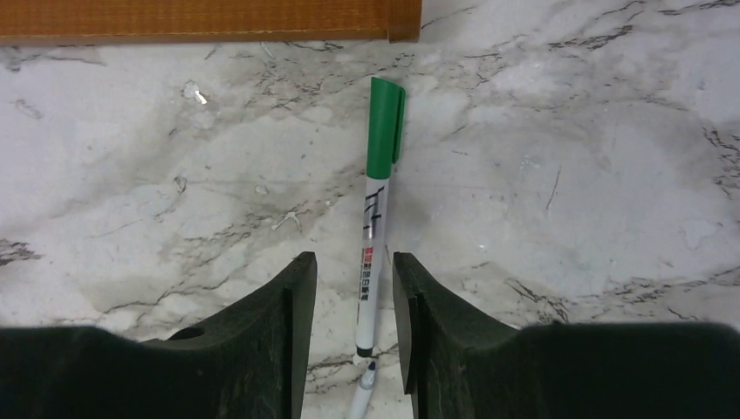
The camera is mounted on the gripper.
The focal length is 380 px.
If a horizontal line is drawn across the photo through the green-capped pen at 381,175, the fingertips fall below it.
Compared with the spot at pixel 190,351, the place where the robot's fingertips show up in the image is higher.
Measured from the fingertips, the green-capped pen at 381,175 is 4 cm away.
